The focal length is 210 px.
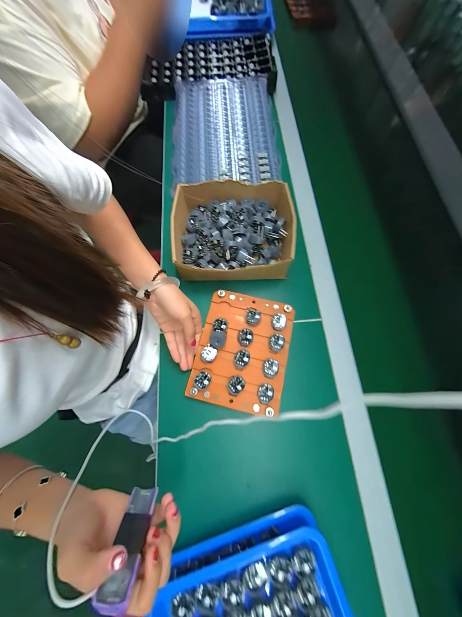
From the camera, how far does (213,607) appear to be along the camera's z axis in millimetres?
242

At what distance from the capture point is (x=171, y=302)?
1.000 feet

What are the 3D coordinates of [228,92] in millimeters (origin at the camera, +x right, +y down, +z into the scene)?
(-7, -538, 533)

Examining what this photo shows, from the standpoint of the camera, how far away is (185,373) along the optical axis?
0.36 m

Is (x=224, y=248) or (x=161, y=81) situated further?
(x=161, y=81)

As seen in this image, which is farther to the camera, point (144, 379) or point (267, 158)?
point (267, 158)

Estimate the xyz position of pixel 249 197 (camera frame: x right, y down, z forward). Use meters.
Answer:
(0.038, -0.224, 0.432)

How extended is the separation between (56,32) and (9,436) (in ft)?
2.26

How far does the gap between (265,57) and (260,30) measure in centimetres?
11.6

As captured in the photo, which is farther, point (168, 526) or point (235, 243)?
point (235, 243)

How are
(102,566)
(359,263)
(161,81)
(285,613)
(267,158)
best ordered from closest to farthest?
(102,566) < (285,613) < (267,158) < (161,81) < (359,263)

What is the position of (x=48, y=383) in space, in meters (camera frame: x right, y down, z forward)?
(-0.168, 0.068, 0.196)

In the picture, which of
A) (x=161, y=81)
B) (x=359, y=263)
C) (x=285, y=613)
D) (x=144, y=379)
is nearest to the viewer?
(x=285, y=613)

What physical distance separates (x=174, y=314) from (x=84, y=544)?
23.7 cm

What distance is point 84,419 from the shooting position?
15.91 inches

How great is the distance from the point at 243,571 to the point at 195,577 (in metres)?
0.06

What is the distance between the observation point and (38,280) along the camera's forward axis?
0.15m

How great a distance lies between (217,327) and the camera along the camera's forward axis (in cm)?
36.8

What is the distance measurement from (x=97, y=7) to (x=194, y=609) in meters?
1.07

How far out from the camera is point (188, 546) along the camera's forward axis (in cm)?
27.6

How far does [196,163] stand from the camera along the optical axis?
473 millimetres

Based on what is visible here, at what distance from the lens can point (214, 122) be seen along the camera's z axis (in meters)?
0.51
